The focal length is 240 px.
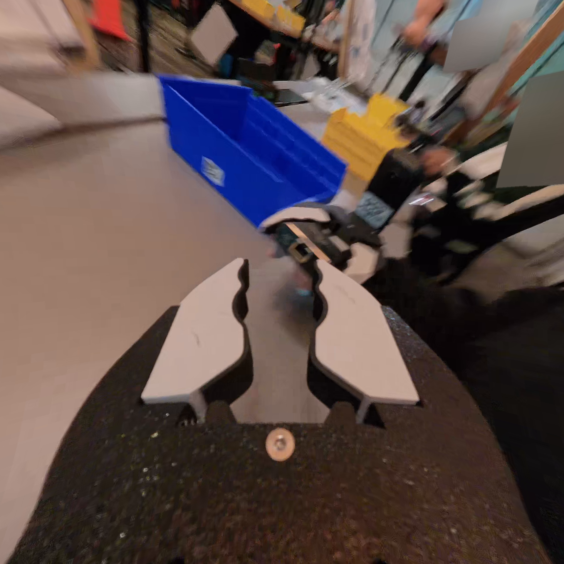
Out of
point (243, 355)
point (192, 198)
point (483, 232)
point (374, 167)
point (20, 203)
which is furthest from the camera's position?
point (483, 232)

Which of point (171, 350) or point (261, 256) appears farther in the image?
point (261, 256)

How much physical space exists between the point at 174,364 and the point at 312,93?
145.1 centimetres

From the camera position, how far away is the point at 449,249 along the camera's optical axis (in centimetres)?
100.8

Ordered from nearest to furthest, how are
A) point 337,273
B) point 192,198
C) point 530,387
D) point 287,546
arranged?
point 287,546
point 337,273
point 530,387
point 192,198

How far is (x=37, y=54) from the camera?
10.58 inches

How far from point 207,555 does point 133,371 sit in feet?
0.155

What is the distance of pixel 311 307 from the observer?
1.134 ft

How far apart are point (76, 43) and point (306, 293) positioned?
0.446 m

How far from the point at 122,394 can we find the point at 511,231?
1221 mm

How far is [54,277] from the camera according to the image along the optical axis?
0.244m

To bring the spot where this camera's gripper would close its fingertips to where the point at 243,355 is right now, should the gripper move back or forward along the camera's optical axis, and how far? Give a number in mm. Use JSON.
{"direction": "back", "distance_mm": 71}

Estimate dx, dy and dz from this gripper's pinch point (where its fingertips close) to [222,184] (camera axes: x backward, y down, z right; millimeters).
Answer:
(-260, -156, -101)

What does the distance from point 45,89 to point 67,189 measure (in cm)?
26.7

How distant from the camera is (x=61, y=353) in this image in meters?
0.211

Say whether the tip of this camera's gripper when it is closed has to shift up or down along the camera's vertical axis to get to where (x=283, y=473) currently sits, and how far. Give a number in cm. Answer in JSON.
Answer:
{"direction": "down", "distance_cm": 4.7}

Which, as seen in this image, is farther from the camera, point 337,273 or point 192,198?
point 192,198

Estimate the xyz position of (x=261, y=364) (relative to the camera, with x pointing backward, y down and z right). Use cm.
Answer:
(-26.9, 9.4, -2.3)

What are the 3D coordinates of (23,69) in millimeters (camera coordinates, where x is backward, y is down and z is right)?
(-262, -235, -286)

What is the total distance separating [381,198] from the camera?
268mm

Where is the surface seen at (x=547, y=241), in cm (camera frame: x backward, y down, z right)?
(-300.7, -51.0, 337.7)

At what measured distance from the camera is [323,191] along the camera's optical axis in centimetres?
49.2

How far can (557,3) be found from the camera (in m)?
2.728

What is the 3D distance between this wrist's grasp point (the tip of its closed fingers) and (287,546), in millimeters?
118

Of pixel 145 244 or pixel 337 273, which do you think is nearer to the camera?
pixel 337 273

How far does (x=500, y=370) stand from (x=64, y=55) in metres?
0.647

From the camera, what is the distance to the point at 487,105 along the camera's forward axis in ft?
8.455
